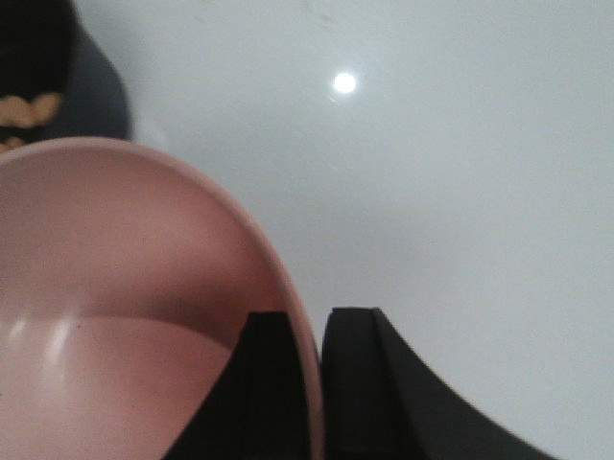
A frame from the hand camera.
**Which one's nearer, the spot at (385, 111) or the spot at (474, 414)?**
the spot at (474, 414)

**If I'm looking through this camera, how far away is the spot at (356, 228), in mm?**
292 millimeters

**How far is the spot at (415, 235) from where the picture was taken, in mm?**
288 millimeters

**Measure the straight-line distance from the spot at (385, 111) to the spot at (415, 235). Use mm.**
86 millimeters

